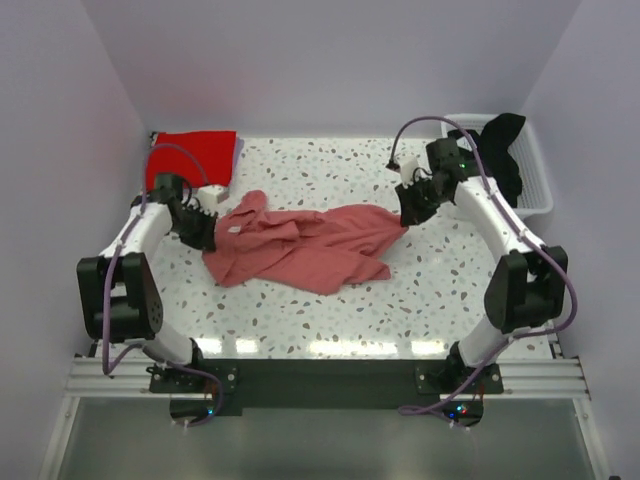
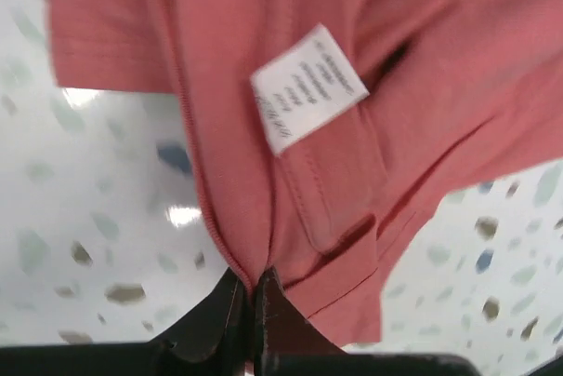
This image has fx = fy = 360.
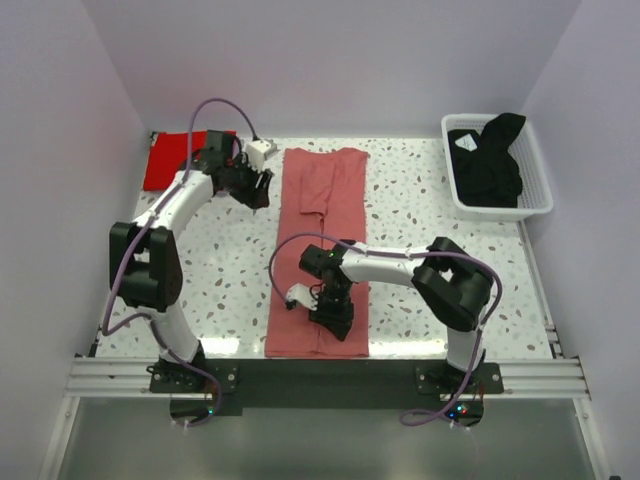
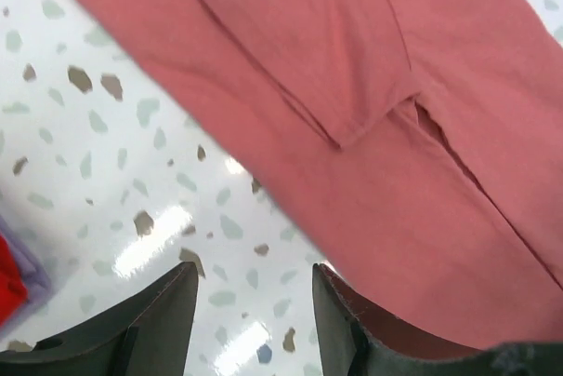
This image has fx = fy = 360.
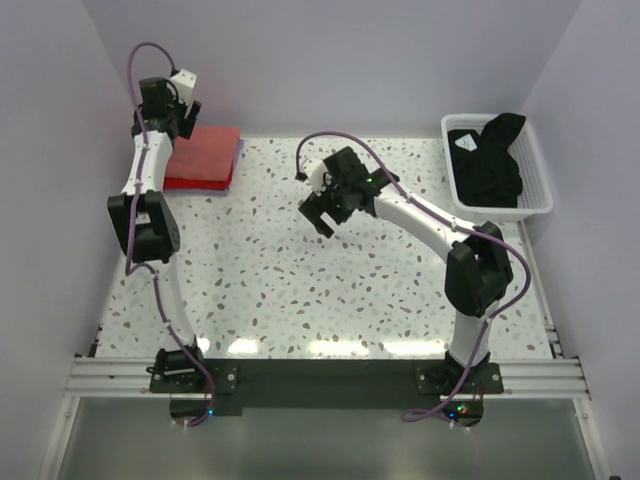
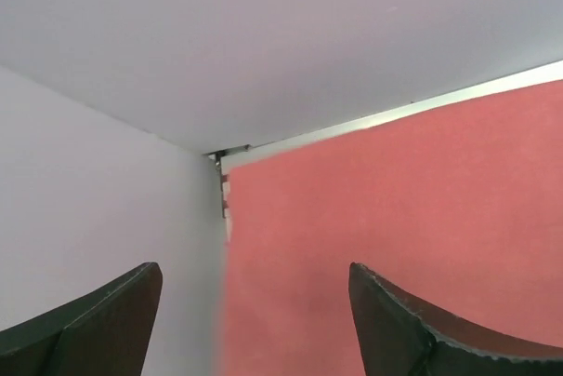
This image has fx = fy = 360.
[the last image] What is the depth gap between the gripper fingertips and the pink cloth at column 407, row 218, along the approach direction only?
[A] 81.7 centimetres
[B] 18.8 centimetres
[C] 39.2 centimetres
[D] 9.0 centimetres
[D] 9.0 centimetres

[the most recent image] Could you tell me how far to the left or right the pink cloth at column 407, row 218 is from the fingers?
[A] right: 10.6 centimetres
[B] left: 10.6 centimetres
[A] right: 10.6 centimetres

